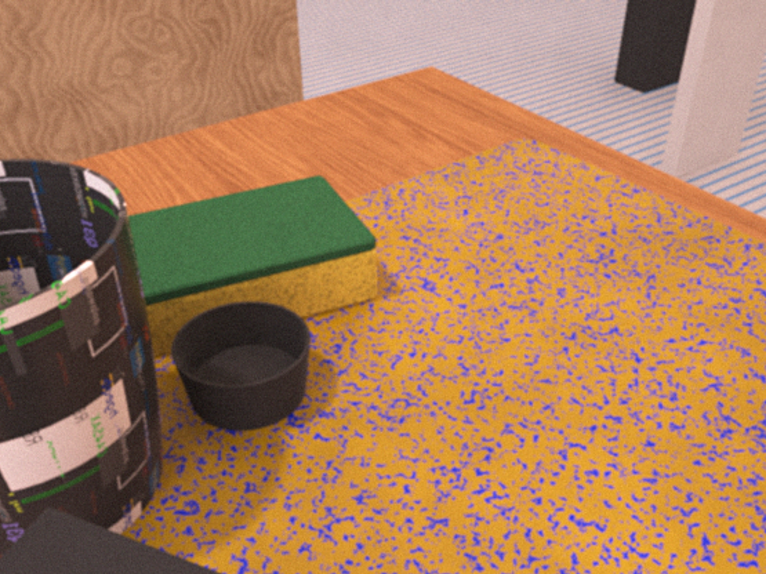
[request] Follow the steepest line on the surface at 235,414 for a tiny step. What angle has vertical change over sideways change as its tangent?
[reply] about 82 deg
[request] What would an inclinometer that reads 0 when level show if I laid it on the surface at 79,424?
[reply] about 87 deg
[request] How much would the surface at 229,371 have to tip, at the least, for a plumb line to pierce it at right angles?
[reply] about 0 deg
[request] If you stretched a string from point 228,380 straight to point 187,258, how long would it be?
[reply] about 6 cm
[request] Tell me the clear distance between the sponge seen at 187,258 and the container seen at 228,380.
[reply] about 1 cm
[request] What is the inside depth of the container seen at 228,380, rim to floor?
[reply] about 2 cm
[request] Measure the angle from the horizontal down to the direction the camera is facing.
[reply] about 34 deg
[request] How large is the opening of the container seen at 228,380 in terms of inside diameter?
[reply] about 5 cm
